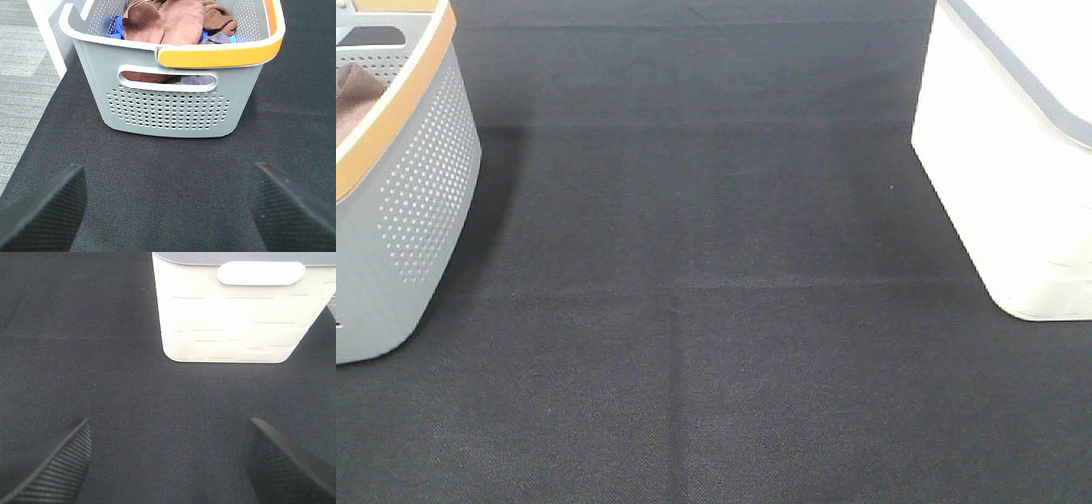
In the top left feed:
<question>Quick one: depth of pixel (57, 202) (inches)? Leave out the unit.</question>
<answer>3.6</answer>
<question>If I drew a straight line from the towel at (157, 22) to the darker brown cloth at (219, 20), how long would it be (inches)? Leave out the unit.</question>
<answer>5.6</answer>
<question>So how far away from us is the darker brown cloth at (219, 20) in this picture (inches)? Leave out the unit.</question>
<answer>20.8</answer>
<question>Say how far the orange rim strip at (220, 52) is from pixel (249, 132). Report lengths in inches. Leave out the unit.</question>
<answer>8.0</answer>
<question>Hey, which is nearer the camera, the towel at (157, 22) or pixel (129, 240)?</question>
<answer>pixel (129, 240)</answer>
